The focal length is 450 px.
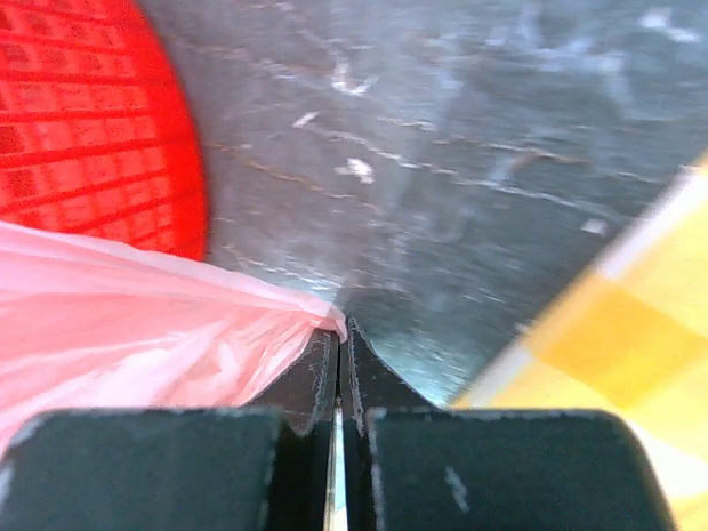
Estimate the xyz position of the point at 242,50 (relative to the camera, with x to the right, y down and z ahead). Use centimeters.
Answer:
(-3.4, -6.6, 13.7)

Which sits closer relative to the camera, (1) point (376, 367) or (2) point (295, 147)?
(1) point (376, 367)

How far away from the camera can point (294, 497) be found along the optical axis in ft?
0.14

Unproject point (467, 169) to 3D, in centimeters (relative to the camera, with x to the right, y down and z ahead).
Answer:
(2.9, -2.5, 11.6)

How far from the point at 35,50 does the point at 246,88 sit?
0.06 meters

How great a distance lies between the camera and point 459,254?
0.12 metres

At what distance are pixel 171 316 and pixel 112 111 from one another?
7.3cm

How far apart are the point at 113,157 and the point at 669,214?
0.475ft

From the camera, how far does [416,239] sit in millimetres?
130

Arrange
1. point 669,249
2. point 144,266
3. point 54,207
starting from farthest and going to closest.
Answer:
point 144,266, point 54,207, point 669,249

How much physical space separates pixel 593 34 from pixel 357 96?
5.7 centimetres

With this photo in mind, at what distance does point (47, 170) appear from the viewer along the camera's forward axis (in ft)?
0.39

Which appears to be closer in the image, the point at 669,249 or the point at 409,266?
the point at 669,249

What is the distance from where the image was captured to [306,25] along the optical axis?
4.87 inches

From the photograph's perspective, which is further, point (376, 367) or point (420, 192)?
point (420, 192)

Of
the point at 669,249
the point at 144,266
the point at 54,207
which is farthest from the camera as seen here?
the point at 144,266

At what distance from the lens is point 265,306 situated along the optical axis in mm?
163

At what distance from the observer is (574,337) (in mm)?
106

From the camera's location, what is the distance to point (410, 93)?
0.12 m

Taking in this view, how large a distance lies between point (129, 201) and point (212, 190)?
0.03 m

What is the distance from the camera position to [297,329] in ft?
0.52

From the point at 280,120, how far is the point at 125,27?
0.06 metres

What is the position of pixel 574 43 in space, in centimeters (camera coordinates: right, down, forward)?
(4.7, -4.7, 9.5)
